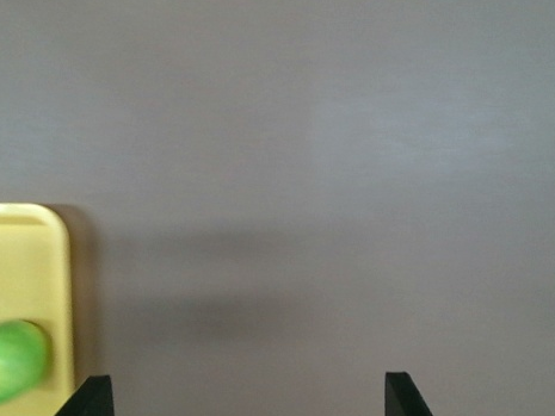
Q1. Report the depth value at the apple at x=1, y=361. I need it in millimetres. Return JSON.
A1. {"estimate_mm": 424}

Q2. Find the left/right offset of the apple at x=1, y=361 relative to the tips of the gripper. I need it in millimetres. Return JSON. Count right as positive.
A2. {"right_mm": -245}

